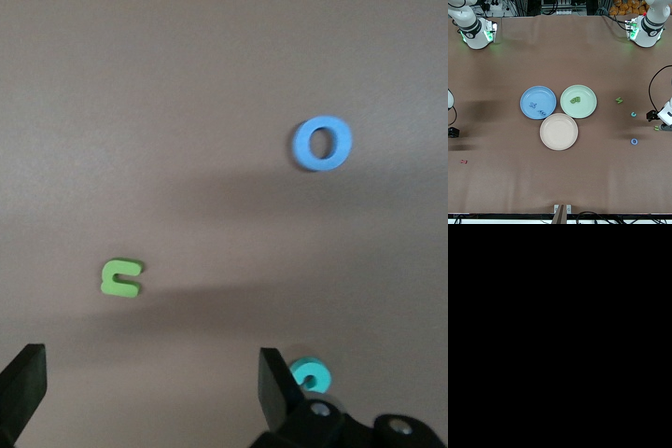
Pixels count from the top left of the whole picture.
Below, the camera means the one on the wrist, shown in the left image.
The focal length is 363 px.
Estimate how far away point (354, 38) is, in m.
0.215
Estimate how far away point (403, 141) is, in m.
0.222
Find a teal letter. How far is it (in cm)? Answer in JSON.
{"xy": [311, 375], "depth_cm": 23.9}
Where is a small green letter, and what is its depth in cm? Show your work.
Pixel: (111, 276)
Opposite edges: (119, 294), (124, 259)
Size in the image = √((124 - 119)² + (294 - 259)²) = 35 px
True size ≈ 2.4 cm
Depth = focal length · true size / size in the image = 363 · 2.4 / 35 = 24.9 cm
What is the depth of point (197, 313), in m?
0.242
